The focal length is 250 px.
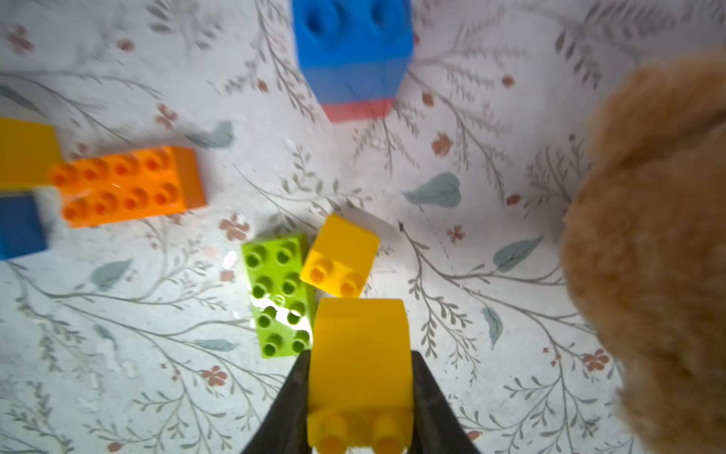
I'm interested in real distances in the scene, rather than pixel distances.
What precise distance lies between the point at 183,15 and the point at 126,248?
0.424 feet

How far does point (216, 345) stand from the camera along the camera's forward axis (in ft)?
0.543

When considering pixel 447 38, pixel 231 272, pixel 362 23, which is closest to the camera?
pixel 362 23

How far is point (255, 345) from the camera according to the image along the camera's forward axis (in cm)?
16.5

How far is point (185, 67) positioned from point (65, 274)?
0.142 metres

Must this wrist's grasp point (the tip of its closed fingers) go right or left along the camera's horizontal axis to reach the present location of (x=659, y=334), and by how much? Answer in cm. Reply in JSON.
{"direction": "right", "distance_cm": 10.1}

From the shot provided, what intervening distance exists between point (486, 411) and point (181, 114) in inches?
10.20

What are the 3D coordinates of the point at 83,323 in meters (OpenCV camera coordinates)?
(-0.178, 0.061, 0.163)

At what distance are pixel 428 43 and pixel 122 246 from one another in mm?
211

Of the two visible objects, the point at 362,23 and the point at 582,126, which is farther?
the point at 582,126

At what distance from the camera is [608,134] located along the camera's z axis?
103 mm

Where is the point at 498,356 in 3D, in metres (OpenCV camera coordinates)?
(0.090, 0.082, 0.166)

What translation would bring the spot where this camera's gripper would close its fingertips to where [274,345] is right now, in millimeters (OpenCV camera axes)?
(-48, 13, 45)

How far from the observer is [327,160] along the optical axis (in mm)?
147

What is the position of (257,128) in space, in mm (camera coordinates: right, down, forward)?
(-58, -50, 144)

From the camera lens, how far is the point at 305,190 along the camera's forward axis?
149mm

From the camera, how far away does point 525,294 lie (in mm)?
159

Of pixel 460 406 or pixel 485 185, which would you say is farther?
pixel 460 406

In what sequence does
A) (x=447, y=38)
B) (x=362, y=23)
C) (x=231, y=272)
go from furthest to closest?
(x=231, y=272) → (x=447, y=38) → (x=362, y=23)

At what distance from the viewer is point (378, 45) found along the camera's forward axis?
2.62 inches

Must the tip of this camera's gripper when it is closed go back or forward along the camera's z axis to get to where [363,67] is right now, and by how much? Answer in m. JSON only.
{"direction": "back", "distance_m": 0.023}

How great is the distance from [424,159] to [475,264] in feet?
0.222

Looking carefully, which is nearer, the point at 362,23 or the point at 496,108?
the point at 362,23

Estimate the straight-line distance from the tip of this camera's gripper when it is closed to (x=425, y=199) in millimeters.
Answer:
92

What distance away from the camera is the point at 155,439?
17.7 cm

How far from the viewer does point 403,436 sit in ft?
0.240

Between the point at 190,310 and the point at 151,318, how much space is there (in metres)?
0.026
